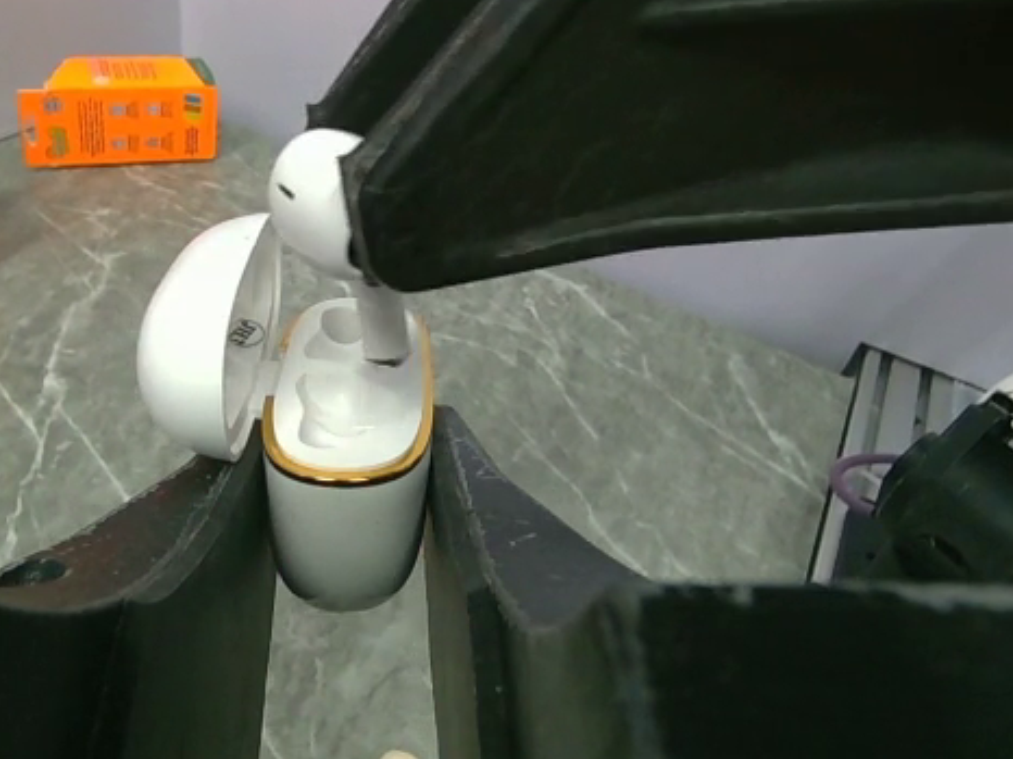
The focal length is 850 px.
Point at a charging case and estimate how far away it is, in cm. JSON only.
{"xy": [344, 418], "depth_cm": 11.3}
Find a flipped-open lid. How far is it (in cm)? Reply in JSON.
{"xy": [214, 305], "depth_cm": 10.7}
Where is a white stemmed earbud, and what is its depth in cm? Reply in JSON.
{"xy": [311, 222], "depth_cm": 9.2}
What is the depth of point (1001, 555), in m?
0.345
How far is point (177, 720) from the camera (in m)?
0.074
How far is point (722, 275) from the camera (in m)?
0.706
